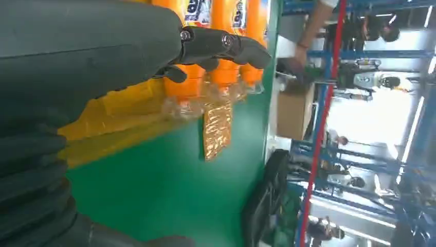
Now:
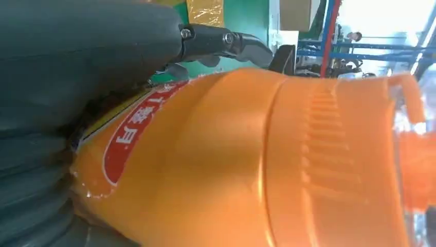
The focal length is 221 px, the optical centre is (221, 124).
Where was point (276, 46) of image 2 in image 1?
[271, 149]
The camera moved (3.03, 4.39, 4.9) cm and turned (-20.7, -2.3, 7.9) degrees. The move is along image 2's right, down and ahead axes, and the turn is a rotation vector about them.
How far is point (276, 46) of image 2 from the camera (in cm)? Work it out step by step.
Same point in image 1: (271, 149)
Lens distortion: small
With the camera's turn undone = (271, 149) rotated by (20.7, 2.3, -7.9) degrees = (280, 60)
Shift in y = 60 - 46 = 14 px
Pixels from centre = 60 - 124 = -64 px
Depth = (focal length * move down - pixels from centre * move ahead) / shift = (221 * 4.39 - (-64) * 4.9) / 14 = (970.19 - (-313.6)) / 14 = 1283.79 / 14 = 91.7 cm
